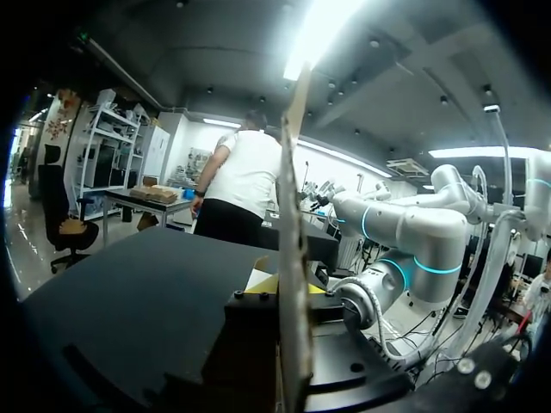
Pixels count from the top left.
camera-nearest of pixel <145, 232> and pixel <272, 60> = pixel <145, 232>
straight-line distance pixel <427, 145> to pixel <145, 232> (m) = 5.74
distance between pixel <420, 180> and pixel <157, 220> (m) = 6.76
pixel <157, 220> z-depth (m) = 1.76
pixel <427, 145> range from camera (m) = 3.57
